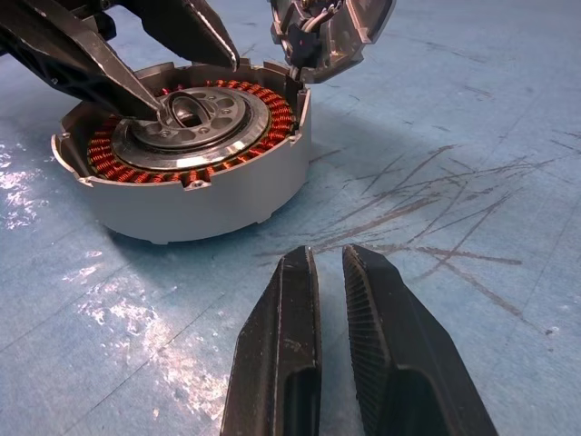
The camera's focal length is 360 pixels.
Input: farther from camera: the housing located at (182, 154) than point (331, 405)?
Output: yes
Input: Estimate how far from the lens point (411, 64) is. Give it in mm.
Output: Estimated at 227 mm.
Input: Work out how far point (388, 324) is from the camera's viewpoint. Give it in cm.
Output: 6.6 cm from the camera.
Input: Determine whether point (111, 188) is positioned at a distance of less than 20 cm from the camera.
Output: yes
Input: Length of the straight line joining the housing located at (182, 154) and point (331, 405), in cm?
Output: The distance is about 9.0 cm.
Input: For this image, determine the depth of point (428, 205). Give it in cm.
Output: Around 13.8 cm.
